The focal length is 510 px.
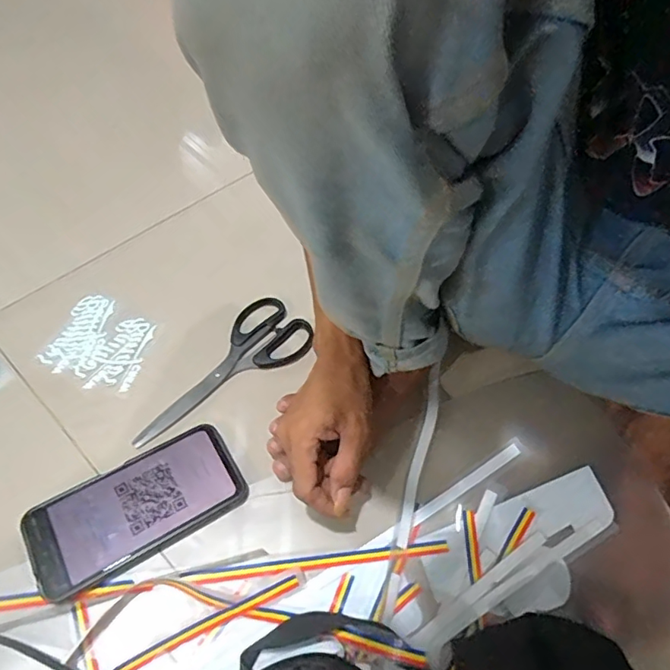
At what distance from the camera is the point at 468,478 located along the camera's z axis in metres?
0.459

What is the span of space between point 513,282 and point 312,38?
22.9cm

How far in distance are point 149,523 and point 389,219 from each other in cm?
34.7

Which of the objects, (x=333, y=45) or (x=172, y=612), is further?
(x=172, y=612)

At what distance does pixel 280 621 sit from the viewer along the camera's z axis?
15.51 inches

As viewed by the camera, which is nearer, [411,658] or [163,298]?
[411,658]

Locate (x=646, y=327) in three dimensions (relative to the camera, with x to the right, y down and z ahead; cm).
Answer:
(20.9, -0.5, 34.5)

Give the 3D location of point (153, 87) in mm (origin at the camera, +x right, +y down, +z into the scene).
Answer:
(-472, -644, 1340)

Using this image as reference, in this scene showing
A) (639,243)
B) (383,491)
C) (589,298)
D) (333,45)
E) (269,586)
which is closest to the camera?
(333,45)

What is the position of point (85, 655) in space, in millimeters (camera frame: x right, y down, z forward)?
(-183, 234, 377)

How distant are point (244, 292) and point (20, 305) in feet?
0.769

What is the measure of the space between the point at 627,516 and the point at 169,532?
1.234ft

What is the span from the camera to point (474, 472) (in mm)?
460

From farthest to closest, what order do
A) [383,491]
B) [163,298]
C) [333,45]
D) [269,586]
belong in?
[163,298] > [383,491] > [269,586] > [333,45]

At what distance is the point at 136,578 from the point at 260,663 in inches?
4.64

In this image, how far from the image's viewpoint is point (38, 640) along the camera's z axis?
38.5cm

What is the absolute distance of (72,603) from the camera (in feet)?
1.292

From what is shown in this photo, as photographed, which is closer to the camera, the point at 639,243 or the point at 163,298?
the point at 639,243

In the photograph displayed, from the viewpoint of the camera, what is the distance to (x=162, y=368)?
1.724 ft

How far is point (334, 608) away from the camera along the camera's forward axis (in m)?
0.407

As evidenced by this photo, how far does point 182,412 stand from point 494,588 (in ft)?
1.031

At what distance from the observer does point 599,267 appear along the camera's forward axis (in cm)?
34.9

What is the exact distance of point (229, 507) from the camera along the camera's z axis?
0.443m
